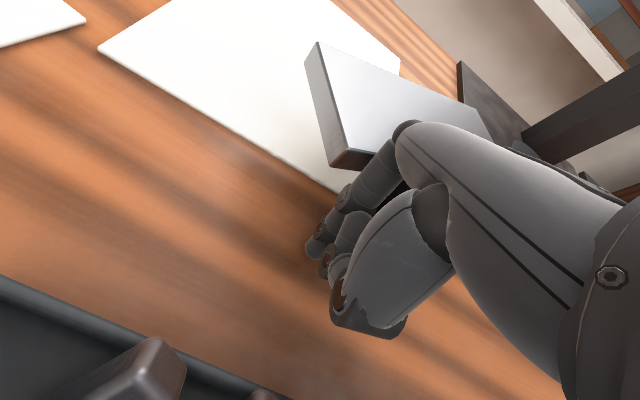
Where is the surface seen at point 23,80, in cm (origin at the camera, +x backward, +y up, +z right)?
(-14.2, 6.0, -14.8)

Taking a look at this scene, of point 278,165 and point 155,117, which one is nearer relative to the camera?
point 155,117

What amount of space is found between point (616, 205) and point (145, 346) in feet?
0.402

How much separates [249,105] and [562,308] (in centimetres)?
20.5

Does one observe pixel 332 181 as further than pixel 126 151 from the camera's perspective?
Yes

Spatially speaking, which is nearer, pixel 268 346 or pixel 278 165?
pixel 268 346

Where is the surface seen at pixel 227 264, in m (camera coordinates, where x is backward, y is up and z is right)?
(-0.154, -0.035, -0.050)

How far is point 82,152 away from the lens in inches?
5.58

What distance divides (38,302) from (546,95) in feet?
6.470

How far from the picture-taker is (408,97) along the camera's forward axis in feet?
0.661

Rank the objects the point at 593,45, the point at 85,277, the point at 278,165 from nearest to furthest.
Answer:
the point at 85,277 → the point at 278,165 → the point at 593,45

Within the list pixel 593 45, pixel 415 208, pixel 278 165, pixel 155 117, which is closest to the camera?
pixel 415 208

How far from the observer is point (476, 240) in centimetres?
6.5

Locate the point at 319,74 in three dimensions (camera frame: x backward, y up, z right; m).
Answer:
(-0.165, 0.073, 0.000)

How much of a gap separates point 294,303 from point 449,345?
13.1cm

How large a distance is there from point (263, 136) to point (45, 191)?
0.120m

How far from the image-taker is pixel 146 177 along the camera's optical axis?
0.152m

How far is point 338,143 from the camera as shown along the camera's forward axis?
0.478 ft

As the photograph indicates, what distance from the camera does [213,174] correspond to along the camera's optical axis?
17.4cm

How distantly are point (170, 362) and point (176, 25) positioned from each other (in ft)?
0.728

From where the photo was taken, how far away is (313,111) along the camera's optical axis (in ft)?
0.807

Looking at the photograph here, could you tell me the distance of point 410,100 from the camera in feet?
0.660

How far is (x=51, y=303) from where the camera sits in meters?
0.083
